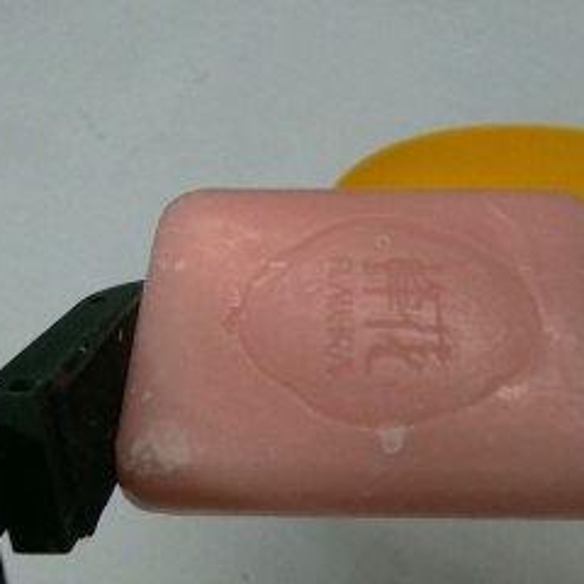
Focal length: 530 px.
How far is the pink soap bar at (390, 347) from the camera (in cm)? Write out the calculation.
Real size ~ 4.7 cm
Edge pixels: (390, 193), (390, 512)
Apparent size = 512 - 193 = 319 px
Distance = focal length * real size / apparent size = 530 * 4.7 / 319 = 7.8 cm
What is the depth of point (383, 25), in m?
0.324
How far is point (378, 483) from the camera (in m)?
0.067
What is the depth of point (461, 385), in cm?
7.1
